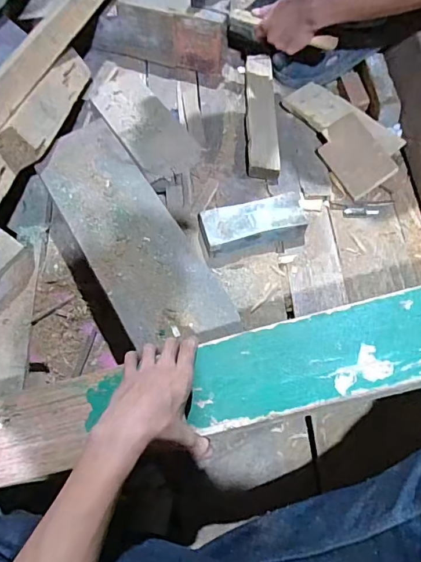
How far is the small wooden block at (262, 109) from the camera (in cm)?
85.8
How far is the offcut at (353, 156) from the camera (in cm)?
76.3
